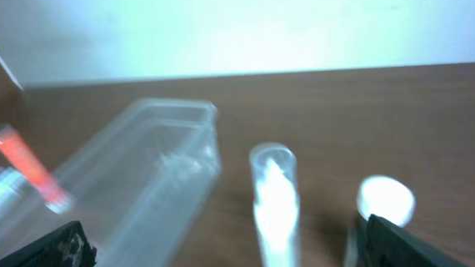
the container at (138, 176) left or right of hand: left
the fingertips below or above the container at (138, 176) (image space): below
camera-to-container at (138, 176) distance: 41.8 cm
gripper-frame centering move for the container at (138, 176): 12.0 cm to the left, then 15.8 cm down
